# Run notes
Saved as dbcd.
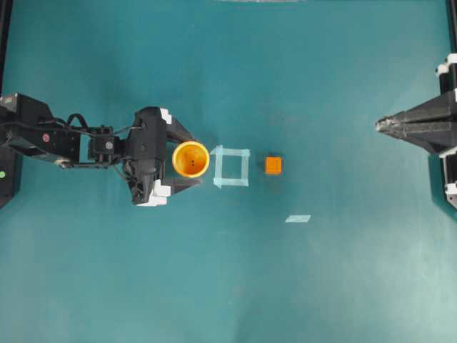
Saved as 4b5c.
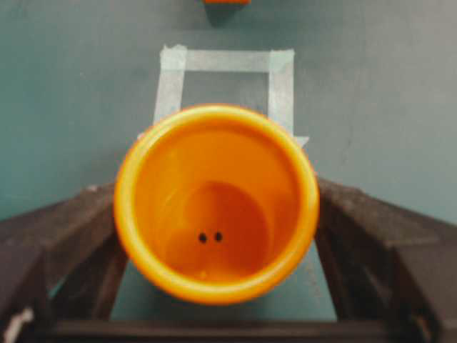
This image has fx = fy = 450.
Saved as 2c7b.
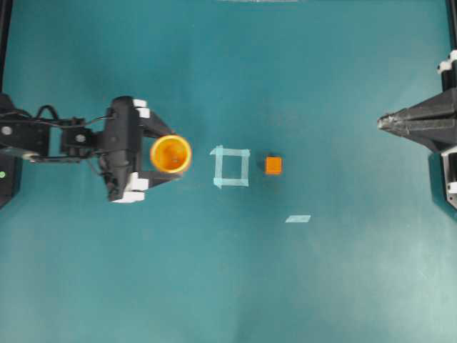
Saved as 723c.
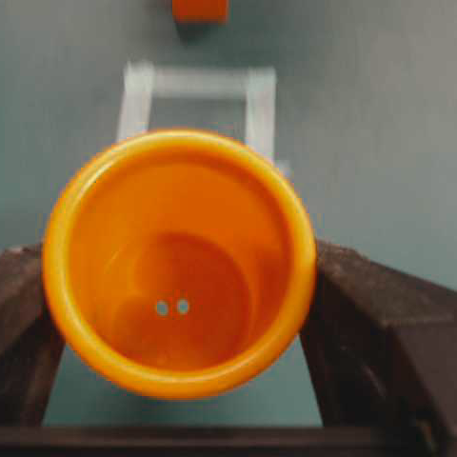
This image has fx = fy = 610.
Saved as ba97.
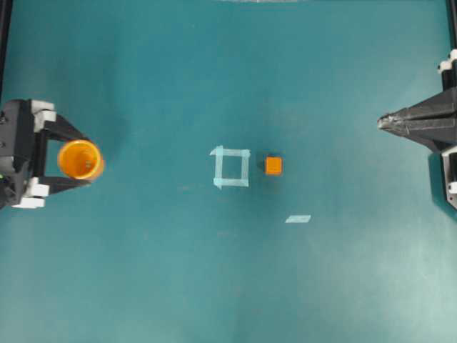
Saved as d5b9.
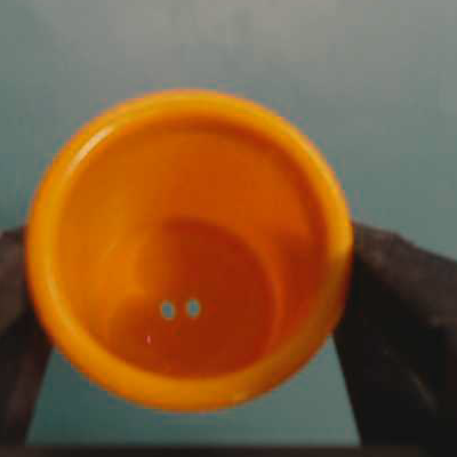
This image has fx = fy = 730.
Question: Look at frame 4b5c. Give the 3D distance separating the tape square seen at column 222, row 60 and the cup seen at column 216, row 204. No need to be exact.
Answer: 8 cm

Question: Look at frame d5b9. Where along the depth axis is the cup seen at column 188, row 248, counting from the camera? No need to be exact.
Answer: 16 cm

